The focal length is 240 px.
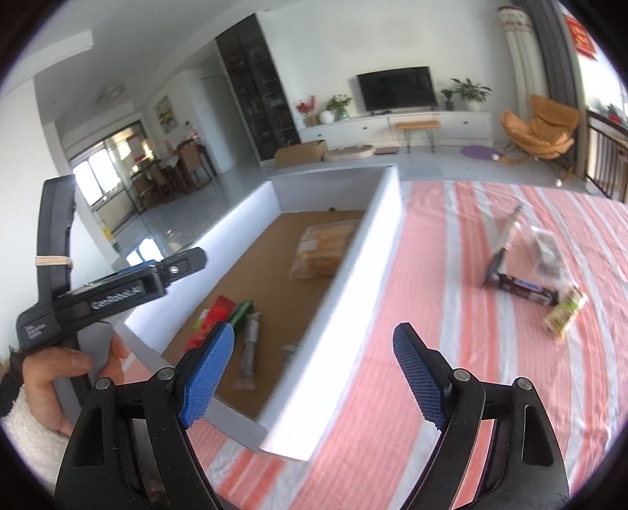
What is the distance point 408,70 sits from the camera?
1.834 metres

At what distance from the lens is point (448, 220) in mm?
376

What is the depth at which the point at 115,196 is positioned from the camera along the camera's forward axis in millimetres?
3243

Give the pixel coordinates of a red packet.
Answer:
(214, 314)

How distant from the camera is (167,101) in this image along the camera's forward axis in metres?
3.152

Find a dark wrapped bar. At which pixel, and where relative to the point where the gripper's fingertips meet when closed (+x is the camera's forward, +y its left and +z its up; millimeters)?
(249,353), offset (147, 75, -79)

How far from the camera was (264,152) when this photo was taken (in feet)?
10.632

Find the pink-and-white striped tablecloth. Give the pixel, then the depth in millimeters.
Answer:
(432,314), 253 millimeters

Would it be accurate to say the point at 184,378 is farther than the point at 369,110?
No

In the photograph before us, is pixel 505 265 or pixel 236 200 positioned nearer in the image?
pixel 505 265

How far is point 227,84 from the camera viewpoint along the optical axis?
3.486 m

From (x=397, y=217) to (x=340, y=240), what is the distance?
0.126 metres

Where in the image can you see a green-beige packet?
(565, 314)

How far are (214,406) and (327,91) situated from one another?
3.118m

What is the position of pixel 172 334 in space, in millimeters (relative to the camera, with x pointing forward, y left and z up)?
(337, 226, -122)

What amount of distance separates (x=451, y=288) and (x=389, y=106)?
2.713 m

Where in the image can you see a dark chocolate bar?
(528, 292)

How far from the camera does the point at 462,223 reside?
1.173 feet

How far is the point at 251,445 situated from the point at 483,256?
1.186 feet

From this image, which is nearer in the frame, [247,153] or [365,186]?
[365,186]

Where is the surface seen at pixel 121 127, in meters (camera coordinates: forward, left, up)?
(3.082, 3.662, 2.571)

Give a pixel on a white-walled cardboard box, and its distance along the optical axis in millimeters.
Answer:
[345, 271], 218 millimeters

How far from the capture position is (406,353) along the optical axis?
89 millimetres
